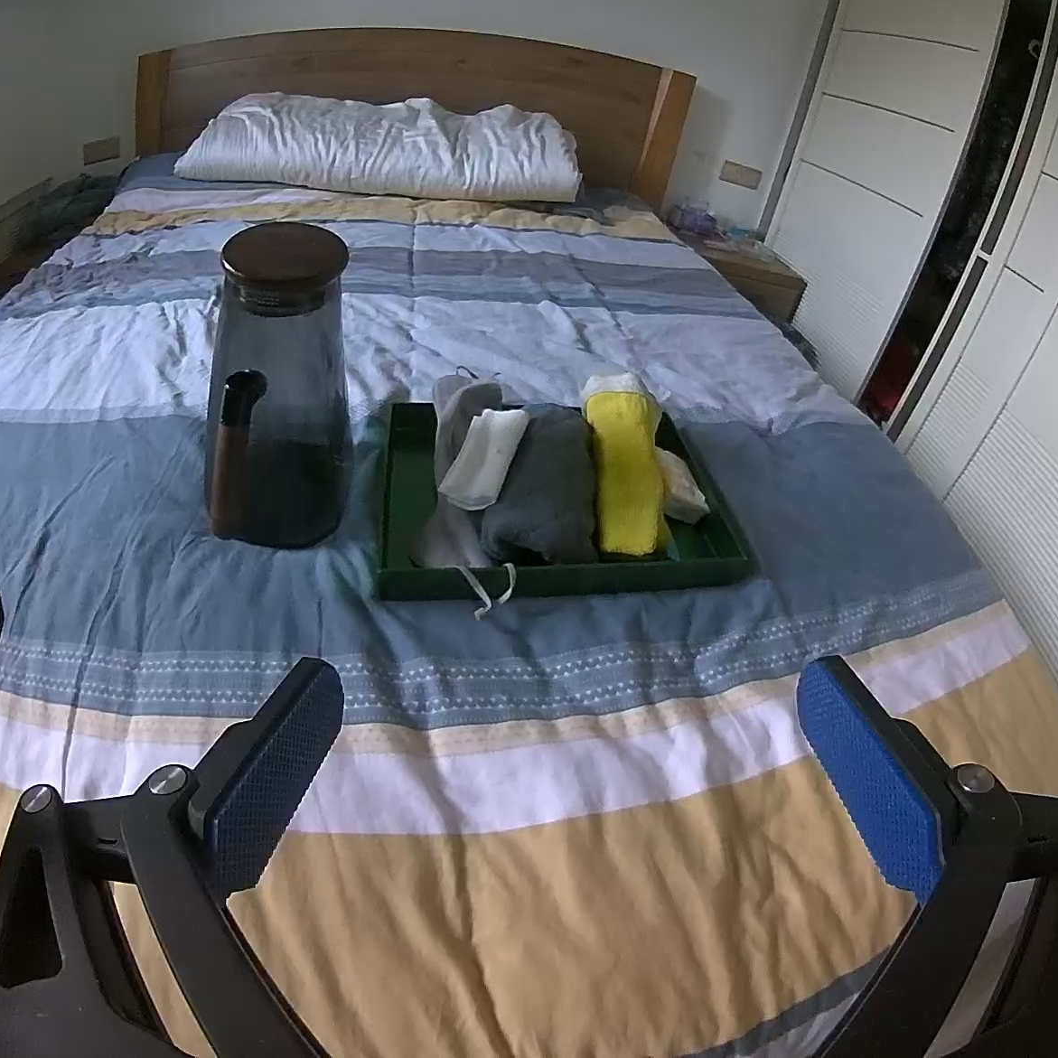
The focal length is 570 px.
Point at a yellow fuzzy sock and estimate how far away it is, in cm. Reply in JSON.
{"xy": [623, 419], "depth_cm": 50.5}
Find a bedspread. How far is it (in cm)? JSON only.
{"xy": [573, 827], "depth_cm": 29.8}
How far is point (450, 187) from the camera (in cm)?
134.5
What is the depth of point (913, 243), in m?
1.44
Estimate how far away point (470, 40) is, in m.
1.45
